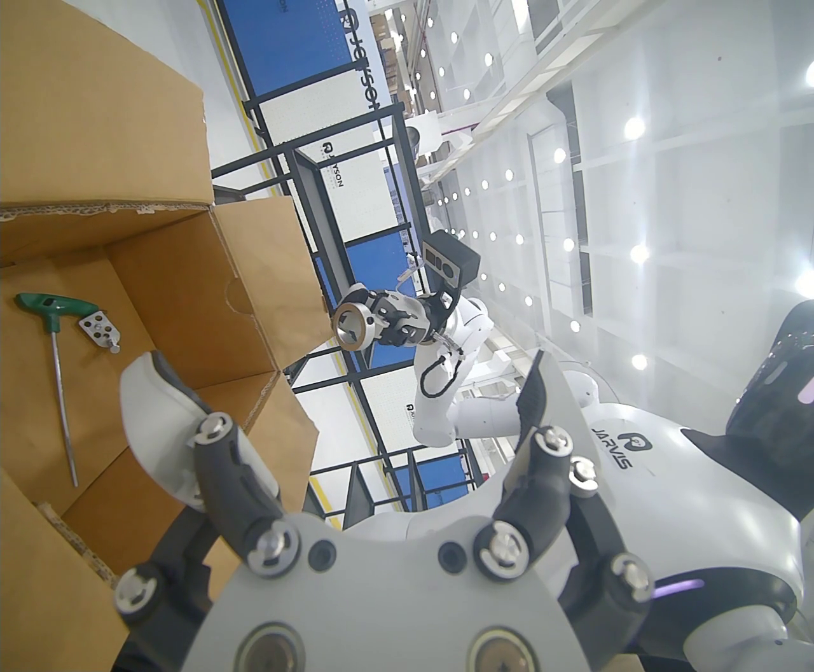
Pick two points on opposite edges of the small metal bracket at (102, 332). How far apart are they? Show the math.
Real span ≈ 5.0 cm
Edge pixels: (89, 315), (117, 352)
Span in pixels = √((117 - 89)² + (352 - 315)²) = 46 px
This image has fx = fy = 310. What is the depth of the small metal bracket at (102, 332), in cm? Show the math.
Distance = focal length × real span / span in pixels = 310 × 5.0 / 46 = 33.7 cm
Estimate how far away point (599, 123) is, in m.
3.956
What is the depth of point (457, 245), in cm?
32.8
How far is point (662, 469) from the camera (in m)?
0.316
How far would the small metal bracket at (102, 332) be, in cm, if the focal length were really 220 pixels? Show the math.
Distance = focal length × real span / span in pixels = 220 × 5.0 / 46 = 23.9 cm
